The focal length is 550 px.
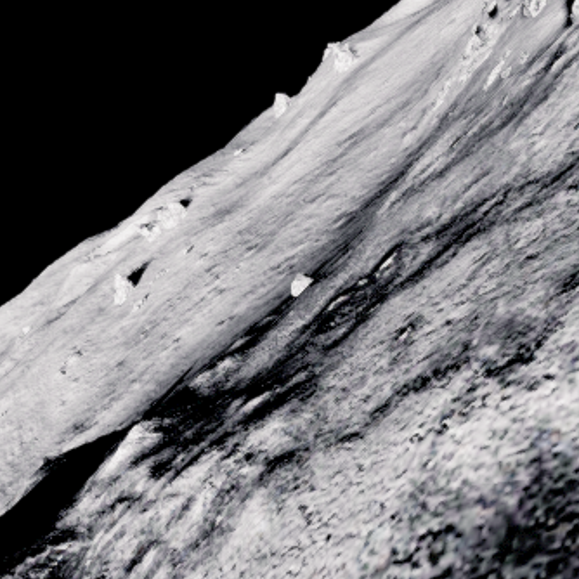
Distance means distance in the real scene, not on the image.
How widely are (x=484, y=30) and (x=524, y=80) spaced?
103ft

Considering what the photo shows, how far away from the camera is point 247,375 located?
215 inches

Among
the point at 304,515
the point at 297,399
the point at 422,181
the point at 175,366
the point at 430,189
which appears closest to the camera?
the point at 304,515

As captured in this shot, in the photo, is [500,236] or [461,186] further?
[461,186]

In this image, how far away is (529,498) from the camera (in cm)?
144

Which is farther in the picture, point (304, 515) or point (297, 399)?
point (297, 399)

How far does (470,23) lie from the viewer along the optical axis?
4790 centimetres

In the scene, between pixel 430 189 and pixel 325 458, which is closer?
pixel 325 458

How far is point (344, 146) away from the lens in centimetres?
4883

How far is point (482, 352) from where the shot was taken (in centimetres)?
220

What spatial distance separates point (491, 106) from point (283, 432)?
4703 mm

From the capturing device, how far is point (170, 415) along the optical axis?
579 cm

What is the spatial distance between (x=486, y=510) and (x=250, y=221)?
2034 inches

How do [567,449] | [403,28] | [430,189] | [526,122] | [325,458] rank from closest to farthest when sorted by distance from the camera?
[567,449] < [325,458] < [526,122] < [430,189] < [403,28]

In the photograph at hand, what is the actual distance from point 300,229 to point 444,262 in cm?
3548

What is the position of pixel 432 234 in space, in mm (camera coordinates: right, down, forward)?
(1164, -427, 4423)

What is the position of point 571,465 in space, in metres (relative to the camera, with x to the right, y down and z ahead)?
(0.80, 0.50, 1.42)

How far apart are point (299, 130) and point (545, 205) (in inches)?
2807

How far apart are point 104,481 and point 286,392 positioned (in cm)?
252

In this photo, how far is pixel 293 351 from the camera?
483 cm

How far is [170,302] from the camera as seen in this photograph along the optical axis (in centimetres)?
5177

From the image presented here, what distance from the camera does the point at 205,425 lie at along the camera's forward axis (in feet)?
15.2

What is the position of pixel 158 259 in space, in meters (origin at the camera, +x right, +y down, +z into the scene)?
(-14.30, -2.95, 67.83)
